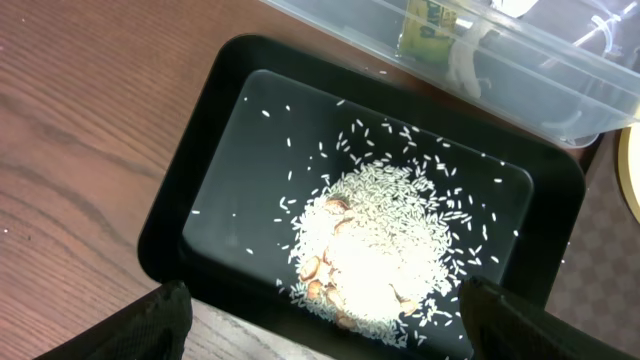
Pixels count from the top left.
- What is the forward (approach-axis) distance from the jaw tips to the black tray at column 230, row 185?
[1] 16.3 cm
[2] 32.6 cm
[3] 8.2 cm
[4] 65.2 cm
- 1
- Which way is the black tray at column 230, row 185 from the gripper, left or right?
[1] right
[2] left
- 2
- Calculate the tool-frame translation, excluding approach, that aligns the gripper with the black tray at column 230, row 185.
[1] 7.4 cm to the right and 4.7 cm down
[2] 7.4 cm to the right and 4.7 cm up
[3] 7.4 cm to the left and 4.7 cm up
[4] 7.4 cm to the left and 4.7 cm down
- 4
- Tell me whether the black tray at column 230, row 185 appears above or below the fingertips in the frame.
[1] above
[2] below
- 1
